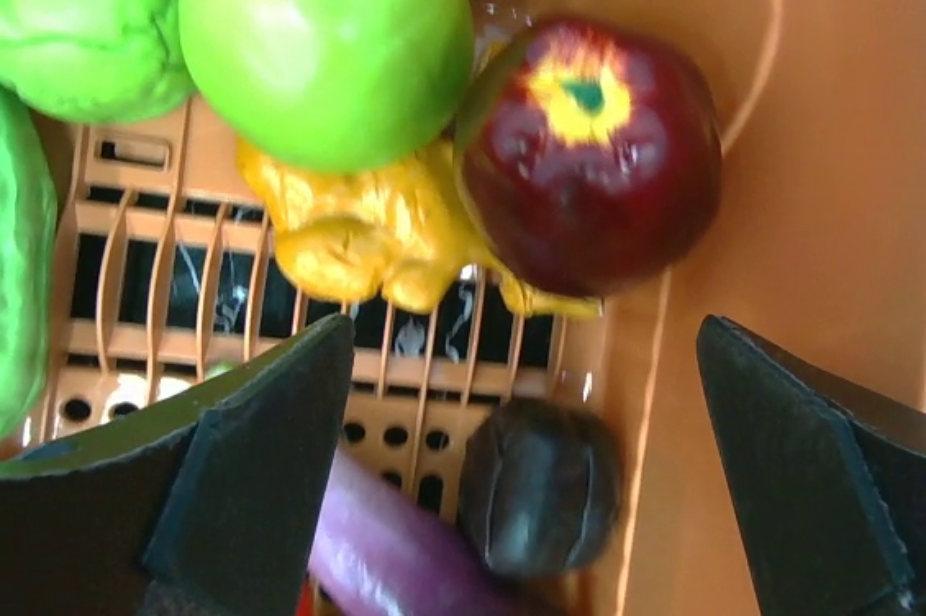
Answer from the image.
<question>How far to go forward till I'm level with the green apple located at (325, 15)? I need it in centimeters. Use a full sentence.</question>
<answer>The green apple located at (325, 15) lies ahead of the gripper tips, along the gripper axis, by 6.5 centimeters.</answer>
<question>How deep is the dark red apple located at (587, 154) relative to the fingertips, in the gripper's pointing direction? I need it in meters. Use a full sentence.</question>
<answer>Looking down the gripper's axis, the fingertips are behind the dark red apple located at (587, 154) by 0.027 meters.</answer>
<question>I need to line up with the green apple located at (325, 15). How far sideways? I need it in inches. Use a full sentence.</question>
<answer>To line the gripper up with the green apple located at (325, 15), it needs to move 1.9 inches to the left.</answer>
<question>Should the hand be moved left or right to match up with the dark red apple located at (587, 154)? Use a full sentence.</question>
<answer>To line up with the dark red apple located at (587, 154), the gripper must shift right.</answer>
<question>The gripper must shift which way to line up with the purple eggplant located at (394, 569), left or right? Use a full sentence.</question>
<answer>Horizontally, the purple eggplant located at (394, 569) is offset from the gripper to the left.</answer>
